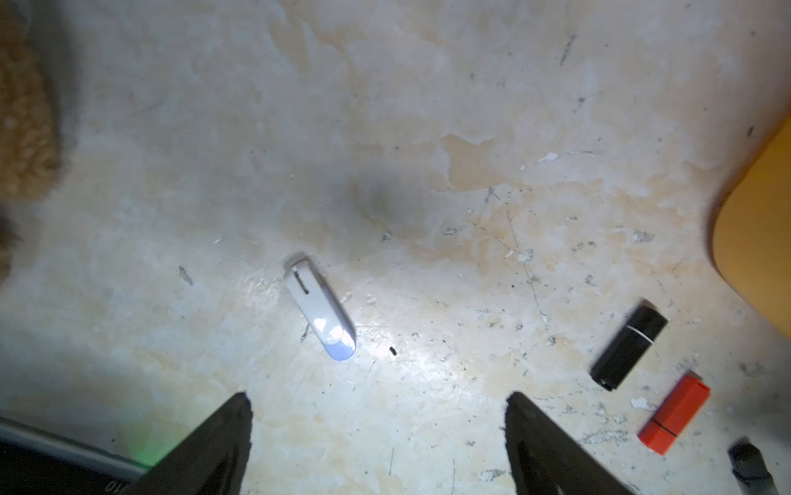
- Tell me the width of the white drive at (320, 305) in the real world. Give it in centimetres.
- Around 1.9 centimetres, I'd say.
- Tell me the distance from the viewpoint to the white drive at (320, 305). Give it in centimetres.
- Around 15.6 centimetres.
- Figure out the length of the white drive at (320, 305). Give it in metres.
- I'd guess 0.060 metres.
